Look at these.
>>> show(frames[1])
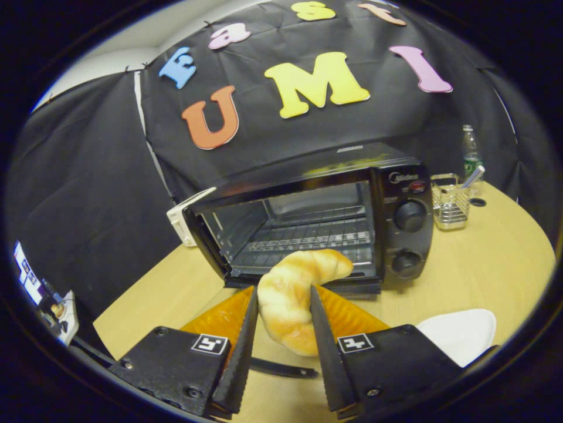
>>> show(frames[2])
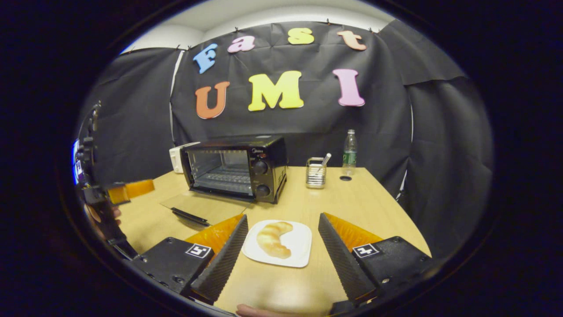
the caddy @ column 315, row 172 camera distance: 50.6 cm
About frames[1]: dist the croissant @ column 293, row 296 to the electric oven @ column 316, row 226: 28.6 cm
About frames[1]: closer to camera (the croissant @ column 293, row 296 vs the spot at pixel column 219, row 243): The croissant @ column 293, row 296
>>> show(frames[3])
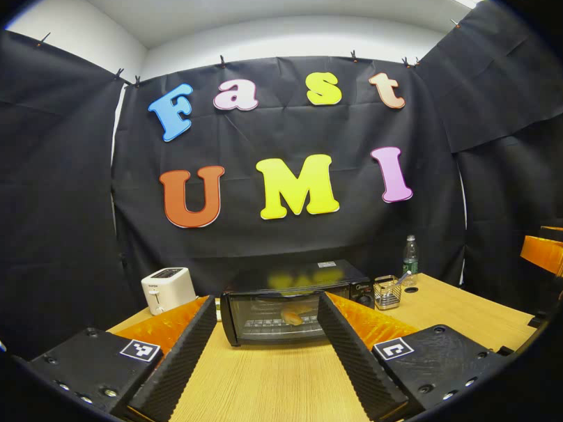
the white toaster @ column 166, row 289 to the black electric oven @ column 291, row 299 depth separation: 18.1 cm
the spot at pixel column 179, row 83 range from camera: 95.2 cm
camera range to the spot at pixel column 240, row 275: 58.4 cm
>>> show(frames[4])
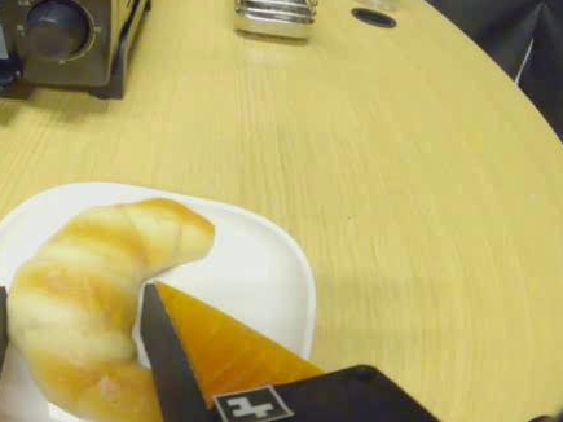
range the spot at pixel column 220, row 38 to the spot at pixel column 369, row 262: 25.5 cm
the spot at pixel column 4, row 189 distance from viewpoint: 17.4 cm
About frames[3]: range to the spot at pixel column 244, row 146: 96.9 cm
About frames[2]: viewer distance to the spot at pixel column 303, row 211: 37.1 cm
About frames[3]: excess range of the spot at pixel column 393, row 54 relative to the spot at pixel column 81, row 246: 36.6 cm
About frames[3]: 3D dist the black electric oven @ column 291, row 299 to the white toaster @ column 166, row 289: 42.9 cm
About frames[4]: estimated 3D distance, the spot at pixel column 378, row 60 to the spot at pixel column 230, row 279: 28.9 cm
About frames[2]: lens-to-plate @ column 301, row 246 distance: 23.0 cm
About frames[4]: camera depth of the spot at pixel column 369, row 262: 20.4 cm
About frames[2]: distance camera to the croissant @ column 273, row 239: 23.4 cm
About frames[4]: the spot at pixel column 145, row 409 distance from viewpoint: 11.4 cm
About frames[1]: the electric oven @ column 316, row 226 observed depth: 39.6 cm
